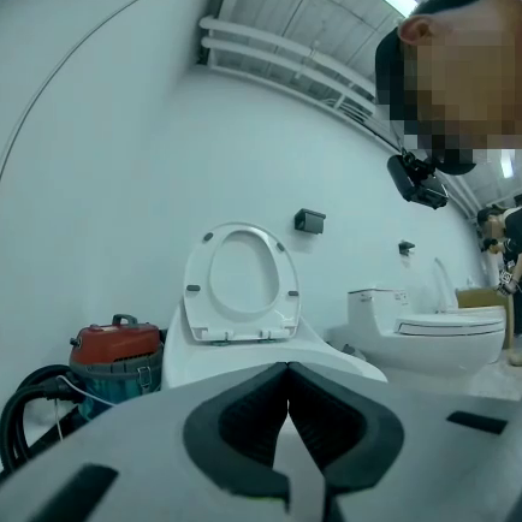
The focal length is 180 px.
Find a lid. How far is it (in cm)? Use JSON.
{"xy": [241, 280], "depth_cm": 58.2}
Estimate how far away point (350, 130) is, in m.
1.64
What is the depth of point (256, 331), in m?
0.51
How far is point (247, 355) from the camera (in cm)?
46.6
